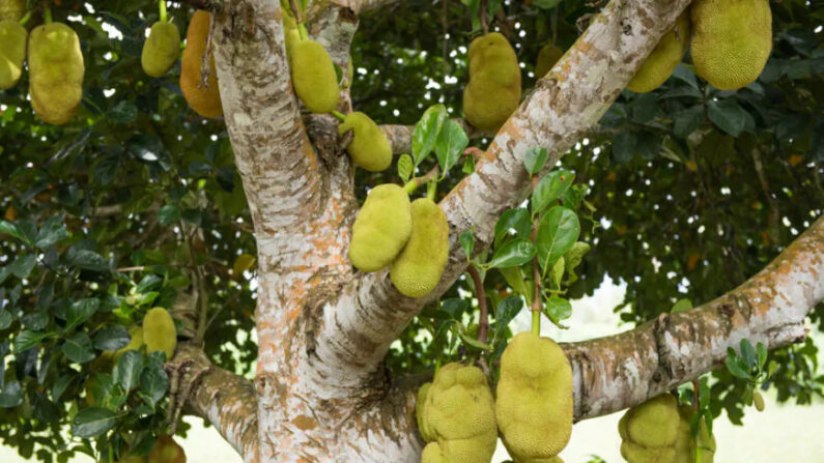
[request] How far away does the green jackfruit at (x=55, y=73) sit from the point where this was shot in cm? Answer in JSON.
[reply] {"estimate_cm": 391}
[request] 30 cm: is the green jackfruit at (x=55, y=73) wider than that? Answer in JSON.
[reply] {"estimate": false}
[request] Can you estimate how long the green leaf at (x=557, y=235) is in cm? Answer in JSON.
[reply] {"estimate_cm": 16}
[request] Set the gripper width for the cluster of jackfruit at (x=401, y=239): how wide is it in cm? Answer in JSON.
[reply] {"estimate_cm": 24}
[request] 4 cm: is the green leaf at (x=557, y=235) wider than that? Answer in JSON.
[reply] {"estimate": true}
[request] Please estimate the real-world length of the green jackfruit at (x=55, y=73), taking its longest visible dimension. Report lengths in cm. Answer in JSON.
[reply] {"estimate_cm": 34}
